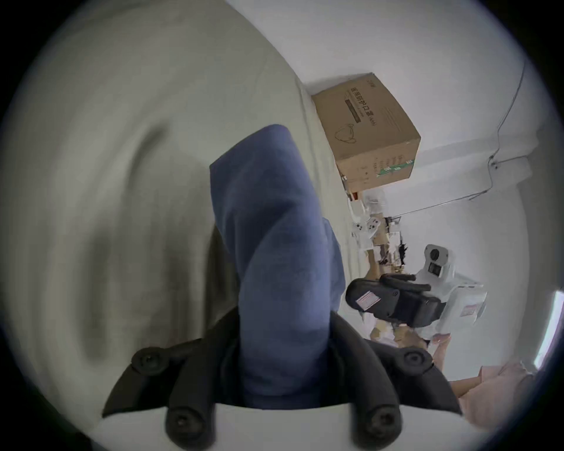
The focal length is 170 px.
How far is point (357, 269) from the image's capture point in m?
0.583

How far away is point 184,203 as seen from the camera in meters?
0.093

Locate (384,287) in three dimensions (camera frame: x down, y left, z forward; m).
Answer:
(0.064, -0.108, 0.148)

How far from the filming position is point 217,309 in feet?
0.319

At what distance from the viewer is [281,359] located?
51mm

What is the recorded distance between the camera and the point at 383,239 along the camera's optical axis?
1.533 meters

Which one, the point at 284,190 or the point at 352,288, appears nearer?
the point at 284,190

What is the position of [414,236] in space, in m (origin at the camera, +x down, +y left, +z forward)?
(0.178, -2.314, 2.338)

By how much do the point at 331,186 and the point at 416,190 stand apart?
8.792 ft

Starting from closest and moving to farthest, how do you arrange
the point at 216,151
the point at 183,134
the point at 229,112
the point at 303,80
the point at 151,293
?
the point at 151,293 < the point at 183,134 < the point at 216,151 < the point at 229,112 < the point at 303,80

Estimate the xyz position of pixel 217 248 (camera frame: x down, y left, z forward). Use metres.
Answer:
(0.015, 0.045, 0.109)

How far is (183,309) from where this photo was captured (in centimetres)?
7.8

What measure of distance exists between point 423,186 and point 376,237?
1578 millimetres

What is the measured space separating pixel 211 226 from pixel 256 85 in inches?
10.42

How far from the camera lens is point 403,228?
8.099 ft

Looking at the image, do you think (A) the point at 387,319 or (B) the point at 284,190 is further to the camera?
(A) the point at 387,319

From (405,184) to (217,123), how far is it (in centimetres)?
286.3

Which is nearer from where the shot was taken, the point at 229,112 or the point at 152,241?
the point at 152,241

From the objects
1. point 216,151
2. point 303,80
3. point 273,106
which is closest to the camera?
point 216,151

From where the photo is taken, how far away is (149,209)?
73mm

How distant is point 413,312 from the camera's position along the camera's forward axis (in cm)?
12.1

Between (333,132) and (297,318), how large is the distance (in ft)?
3.247

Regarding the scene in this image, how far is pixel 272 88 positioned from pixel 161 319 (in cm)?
41.2
